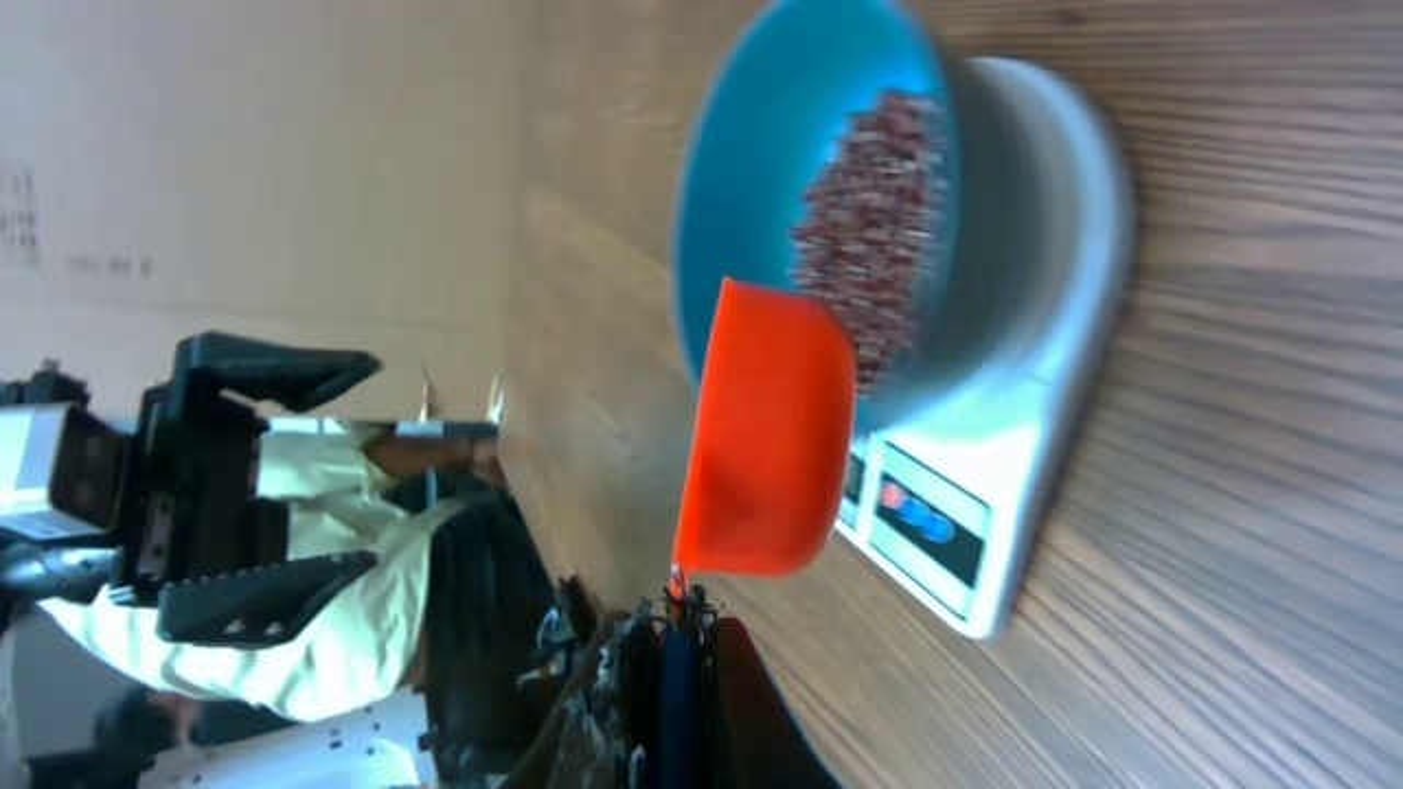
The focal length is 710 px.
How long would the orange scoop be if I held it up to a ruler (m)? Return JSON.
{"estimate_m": 0.06}
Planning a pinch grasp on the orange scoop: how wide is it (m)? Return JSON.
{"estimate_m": 0.03}
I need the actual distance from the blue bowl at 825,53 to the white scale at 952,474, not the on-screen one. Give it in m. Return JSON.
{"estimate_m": 0.17}
